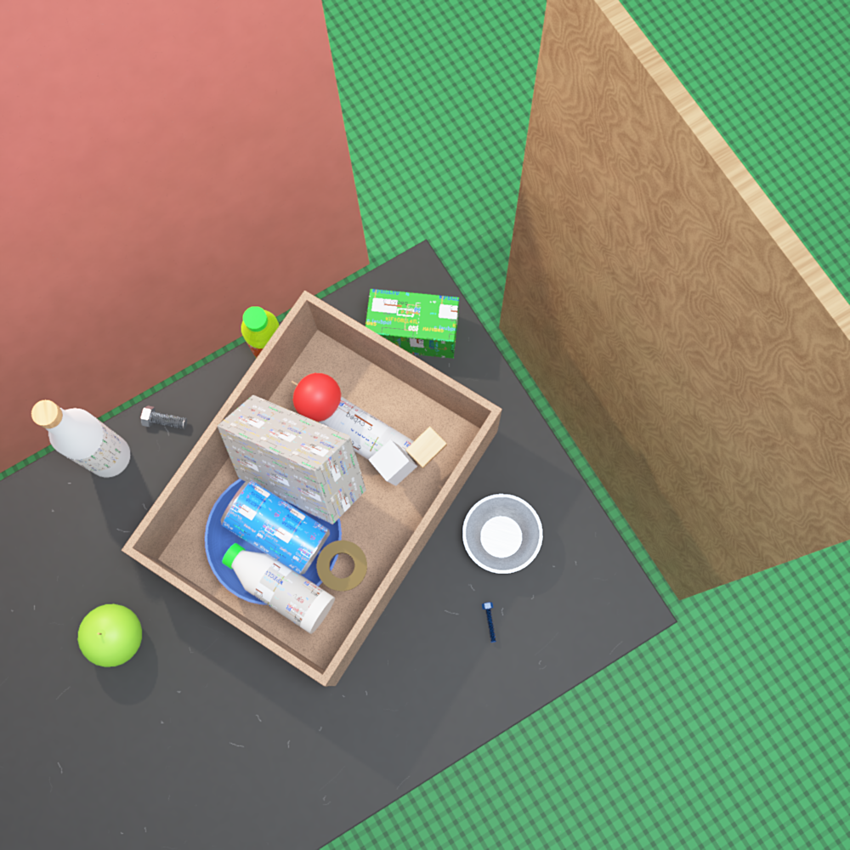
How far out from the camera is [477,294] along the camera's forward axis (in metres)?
2.146

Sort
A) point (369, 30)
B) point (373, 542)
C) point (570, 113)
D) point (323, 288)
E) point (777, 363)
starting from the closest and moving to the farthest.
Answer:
point (777, 363), point (570, 113), point (373, 542), point (323, 288), point (369, 30)

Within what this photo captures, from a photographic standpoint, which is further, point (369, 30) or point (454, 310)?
point (369, 30)

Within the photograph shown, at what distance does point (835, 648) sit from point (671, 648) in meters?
0.310

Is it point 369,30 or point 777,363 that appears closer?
point 777,363

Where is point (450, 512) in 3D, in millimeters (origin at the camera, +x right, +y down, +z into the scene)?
(35, 117, 1379)

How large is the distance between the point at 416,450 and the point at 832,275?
4.060ft

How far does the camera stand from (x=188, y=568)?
1364mm

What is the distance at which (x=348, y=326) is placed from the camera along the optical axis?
52.35 inches

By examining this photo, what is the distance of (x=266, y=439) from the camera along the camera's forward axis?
1230mm

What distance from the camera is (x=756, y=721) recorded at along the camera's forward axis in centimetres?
192.6

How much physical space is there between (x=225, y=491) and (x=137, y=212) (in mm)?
482

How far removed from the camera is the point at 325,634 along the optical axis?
4.394 ft

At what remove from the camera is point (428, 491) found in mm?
1383

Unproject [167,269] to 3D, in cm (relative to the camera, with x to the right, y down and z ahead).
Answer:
(-43.4, -26.1, 172.4)

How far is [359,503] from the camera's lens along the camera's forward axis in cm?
138.1

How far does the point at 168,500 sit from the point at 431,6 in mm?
1508

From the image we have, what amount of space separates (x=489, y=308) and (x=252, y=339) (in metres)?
0.881

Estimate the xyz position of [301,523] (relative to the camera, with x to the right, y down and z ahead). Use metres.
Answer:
(-0.151, 0.120, 1.248)

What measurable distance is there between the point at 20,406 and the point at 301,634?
2.756ft

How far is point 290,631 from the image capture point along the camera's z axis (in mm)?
1341

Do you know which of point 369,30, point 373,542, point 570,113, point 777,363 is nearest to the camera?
point 777,363
